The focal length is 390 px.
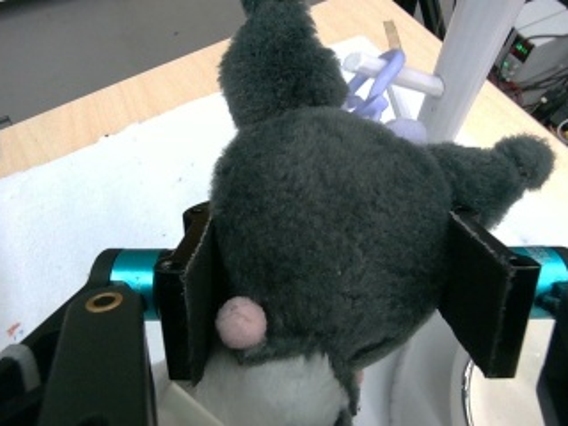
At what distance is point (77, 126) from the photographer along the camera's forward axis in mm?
362

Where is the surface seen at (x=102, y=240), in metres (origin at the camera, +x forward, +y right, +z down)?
(0.283, -0.134, 0.020)

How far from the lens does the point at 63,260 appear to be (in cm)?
27.7

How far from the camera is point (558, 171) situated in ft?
0.997

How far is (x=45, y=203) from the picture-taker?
0.302 meters

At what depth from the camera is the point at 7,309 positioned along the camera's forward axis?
26.1 cm

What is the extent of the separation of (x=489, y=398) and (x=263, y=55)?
0.700 ft

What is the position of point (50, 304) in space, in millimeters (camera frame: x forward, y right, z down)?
(261, -158, 62)

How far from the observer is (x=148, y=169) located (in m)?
0.313

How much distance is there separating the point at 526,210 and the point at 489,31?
19.7 cm

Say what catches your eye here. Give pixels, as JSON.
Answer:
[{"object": "grey plush toy", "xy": [336, 213]}]

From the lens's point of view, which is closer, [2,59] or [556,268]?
[556,268]

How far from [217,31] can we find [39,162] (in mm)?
1203

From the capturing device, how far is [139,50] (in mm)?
1350

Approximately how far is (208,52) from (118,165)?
0.166 m

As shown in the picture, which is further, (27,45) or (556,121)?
(27,45)

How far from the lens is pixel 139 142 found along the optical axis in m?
0.328

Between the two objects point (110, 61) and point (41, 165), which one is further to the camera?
point (110, 61)
